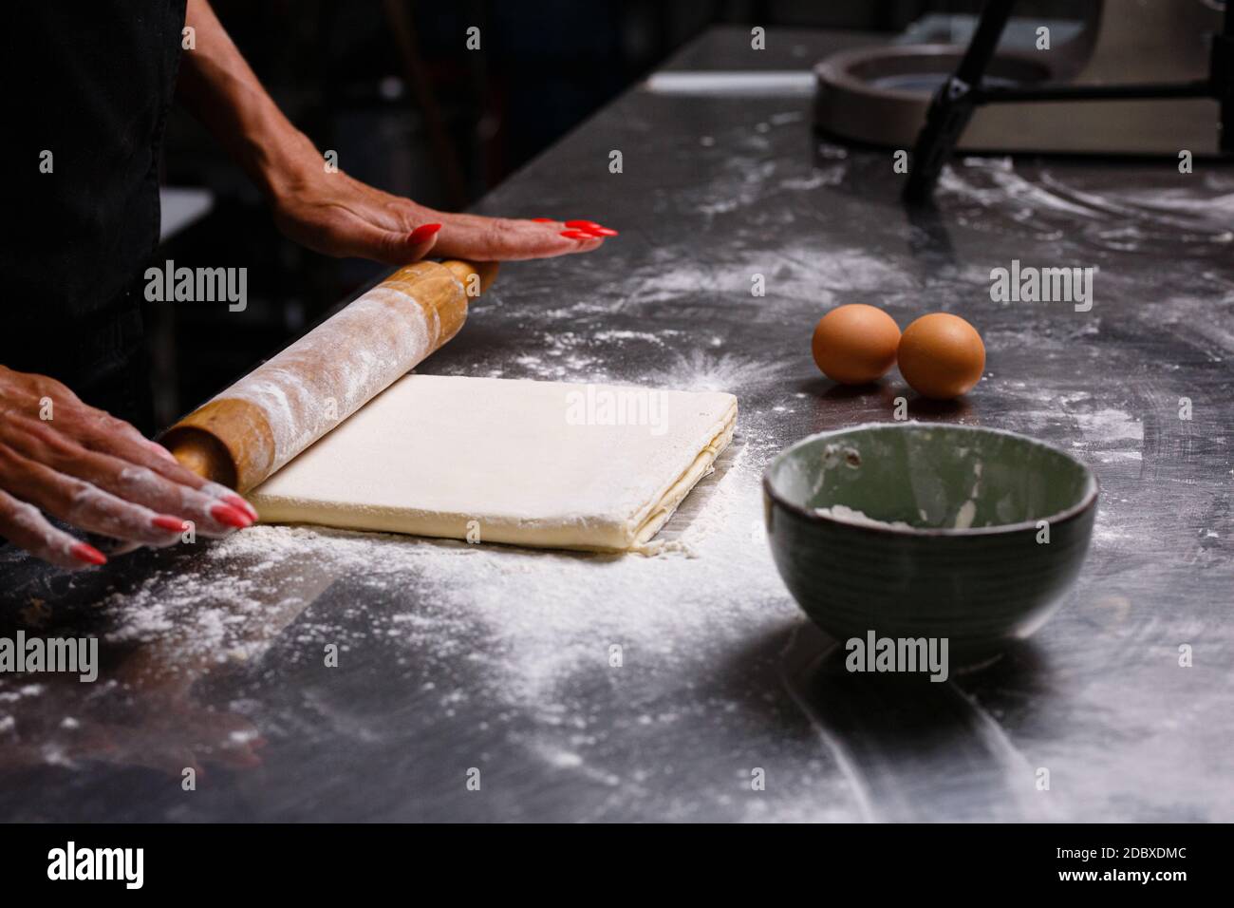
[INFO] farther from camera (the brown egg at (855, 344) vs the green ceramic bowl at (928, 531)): brown egg
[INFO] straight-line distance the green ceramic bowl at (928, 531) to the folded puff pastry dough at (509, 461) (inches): 11.0
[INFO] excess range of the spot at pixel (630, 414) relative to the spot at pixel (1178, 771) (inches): 10.9
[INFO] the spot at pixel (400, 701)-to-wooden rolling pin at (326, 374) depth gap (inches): 8.1
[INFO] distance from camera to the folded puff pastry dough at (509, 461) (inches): 41.4
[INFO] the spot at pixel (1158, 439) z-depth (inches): 44.0
